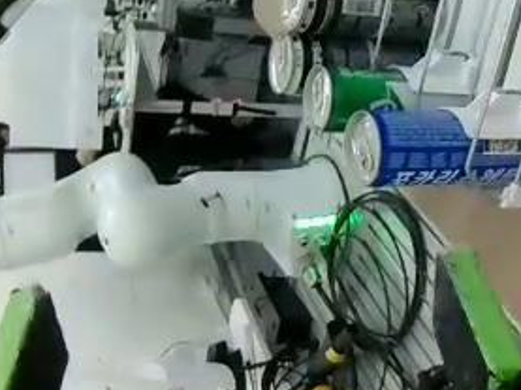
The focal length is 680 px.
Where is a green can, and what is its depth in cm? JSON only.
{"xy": [337, 93], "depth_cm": 50.4}
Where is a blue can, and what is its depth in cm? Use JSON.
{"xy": [395, 146], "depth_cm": 43.6}
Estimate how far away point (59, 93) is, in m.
3.12
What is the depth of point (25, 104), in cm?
315.1
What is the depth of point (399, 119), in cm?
44.9
